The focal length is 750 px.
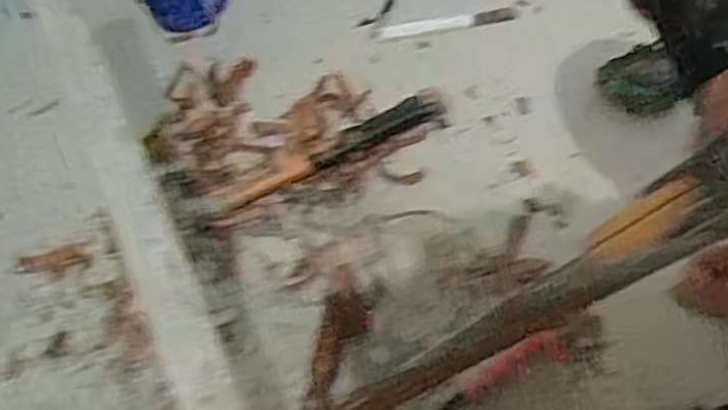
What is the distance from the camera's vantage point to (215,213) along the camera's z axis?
2.656 feet

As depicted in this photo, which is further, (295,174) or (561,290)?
(295,174)

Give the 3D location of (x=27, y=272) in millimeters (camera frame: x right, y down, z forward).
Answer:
(-354, 70, 830)

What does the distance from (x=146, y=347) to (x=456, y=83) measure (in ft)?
1.421

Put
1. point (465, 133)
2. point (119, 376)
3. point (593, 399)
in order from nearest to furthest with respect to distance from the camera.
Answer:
point (593, 399) < point (119, 376) < point (465, 133)

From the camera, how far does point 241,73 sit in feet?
3.005

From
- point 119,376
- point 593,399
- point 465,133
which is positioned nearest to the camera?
point 593,399

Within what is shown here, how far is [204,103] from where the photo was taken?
90.6cm

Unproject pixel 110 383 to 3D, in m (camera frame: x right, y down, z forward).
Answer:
(-0.240, 0.169, 0.748)

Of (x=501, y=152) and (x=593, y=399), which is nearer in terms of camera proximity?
(x=593, y=399)

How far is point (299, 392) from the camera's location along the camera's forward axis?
0.708m

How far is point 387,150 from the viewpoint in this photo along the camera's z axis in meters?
0.825

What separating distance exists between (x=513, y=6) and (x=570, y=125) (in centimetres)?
19.9

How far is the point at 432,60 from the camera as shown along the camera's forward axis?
2.904 ft

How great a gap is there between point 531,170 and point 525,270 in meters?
0.119

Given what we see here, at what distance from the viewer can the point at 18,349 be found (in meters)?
0.788

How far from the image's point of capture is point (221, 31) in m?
0.962

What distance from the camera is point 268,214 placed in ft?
2.659

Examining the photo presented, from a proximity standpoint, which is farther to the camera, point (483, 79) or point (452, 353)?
point (483, 79)

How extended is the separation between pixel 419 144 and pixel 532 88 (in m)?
0.149

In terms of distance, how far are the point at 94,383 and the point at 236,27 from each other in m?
0.458

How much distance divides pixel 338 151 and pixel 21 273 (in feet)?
1.170

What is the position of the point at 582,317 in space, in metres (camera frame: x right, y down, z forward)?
(0.207, 0.107, 0.702)
